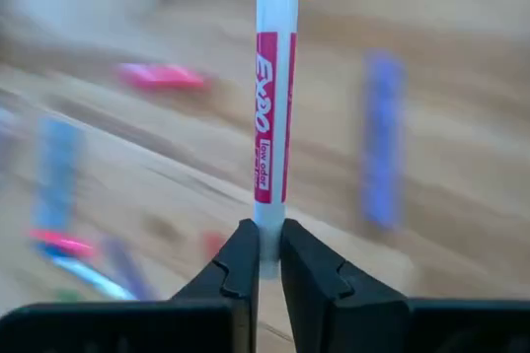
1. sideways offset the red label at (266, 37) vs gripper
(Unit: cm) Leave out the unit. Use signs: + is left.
0.4
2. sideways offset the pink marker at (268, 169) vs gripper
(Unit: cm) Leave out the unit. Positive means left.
0.3
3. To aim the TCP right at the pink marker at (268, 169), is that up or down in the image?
up
